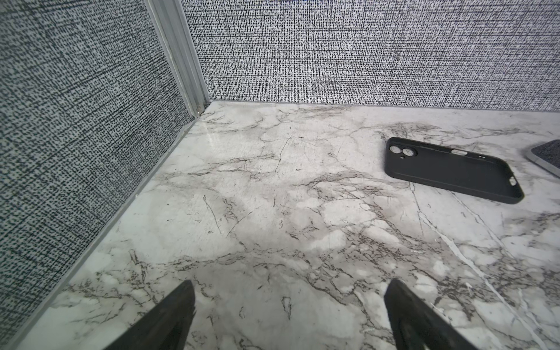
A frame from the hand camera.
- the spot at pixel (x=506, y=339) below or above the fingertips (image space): below
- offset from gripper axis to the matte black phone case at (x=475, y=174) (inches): right by 10 / down by 1
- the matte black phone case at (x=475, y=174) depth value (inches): 10
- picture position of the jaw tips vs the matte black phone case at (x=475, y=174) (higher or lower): lower
